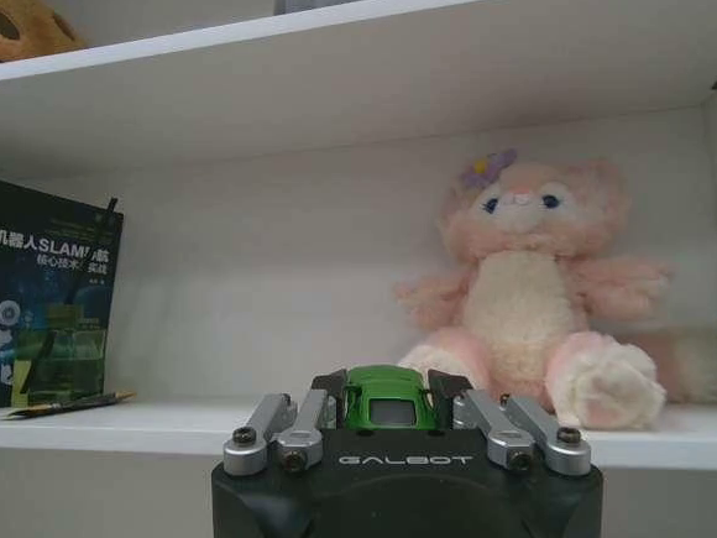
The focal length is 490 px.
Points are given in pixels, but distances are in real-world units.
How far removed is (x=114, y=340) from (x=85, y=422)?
0.276m

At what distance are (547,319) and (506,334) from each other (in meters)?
0.037

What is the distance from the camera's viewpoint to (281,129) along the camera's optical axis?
589mm

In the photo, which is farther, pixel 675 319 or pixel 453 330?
pixel 675 319

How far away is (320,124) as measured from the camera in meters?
0.576

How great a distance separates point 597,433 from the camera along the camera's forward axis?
32.7 centimetres

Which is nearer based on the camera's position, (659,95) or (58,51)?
(659,95)

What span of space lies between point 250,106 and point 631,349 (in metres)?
0.435

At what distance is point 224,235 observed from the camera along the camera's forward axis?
0.666 meters

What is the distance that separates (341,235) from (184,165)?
258mm

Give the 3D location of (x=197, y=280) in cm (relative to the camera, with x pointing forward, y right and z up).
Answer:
(66.7, -22.0, -1.5)

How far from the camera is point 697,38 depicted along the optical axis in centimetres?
42.6

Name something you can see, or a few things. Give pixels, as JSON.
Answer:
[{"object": "car", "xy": [386, 400]}]

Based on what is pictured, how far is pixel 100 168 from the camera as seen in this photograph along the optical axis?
0.709 meters

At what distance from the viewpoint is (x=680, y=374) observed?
459 millimetres

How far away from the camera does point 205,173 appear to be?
26.97 inches

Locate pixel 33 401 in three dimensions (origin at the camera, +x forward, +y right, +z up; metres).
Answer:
(0.554, -0.371, -0.152)
